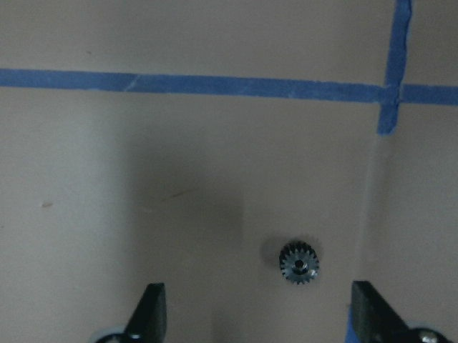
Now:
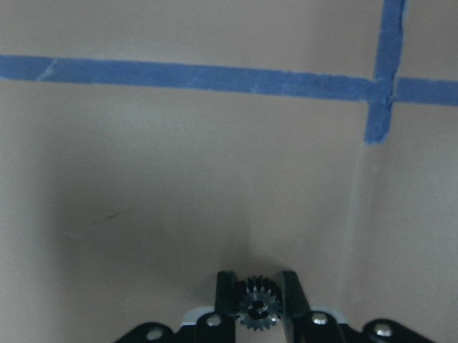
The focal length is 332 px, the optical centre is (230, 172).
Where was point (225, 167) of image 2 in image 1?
[268, 156]
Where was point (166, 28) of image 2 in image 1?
[223, 50]
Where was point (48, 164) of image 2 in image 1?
[131, 155]
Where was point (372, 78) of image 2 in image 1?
[383, 85]
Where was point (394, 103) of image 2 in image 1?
[400, 104]
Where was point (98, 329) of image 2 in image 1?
[166, 284]
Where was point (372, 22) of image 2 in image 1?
[382, 42]
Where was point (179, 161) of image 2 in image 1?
[232, 151]
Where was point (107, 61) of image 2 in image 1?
[178, 75]
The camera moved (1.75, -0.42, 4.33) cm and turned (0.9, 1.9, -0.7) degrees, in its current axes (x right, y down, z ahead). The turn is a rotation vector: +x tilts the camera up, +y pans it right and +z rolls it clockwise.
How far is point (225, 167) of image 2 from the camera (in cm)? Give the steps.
Same point in image 1: (268, 156)
Lens distortion: small
With the camera's turn undone = (268, 156) rotated by (-0.9, -1.9, 0.7) degrees = (257, 162)
Shift in x = 257 - 225 = 32 px
Pixels from centre = 257 - 230 = 27 px
Depth = (focal length * move right - pixels from centre * move ahead) / shift = (332 * 1.75 - 27 * 4.33) / 32 = (581 - 116.91) / 32 = 464.09 / 32 = 14.5 cm
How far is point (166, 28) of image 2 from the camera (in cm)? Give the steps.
Same point in image 1: (223, 50)
Lens distortion: small
With the camera's turn undone = (223, 50) rotated by (-0.9, -1.9, 0.7) degrees = (213, 56)
Shift in x = 213 - 166 = 47 px
Pixels from centre = 213 - 230 = -17 px
Depth = (focal length * move right - pixels from centre * move ahead) / shift = (332 * 1.75 - (-17) * 4.33) / 47 = (581 - (-73.61)) / 47 = 654.61 / 47 = 13.9 cm
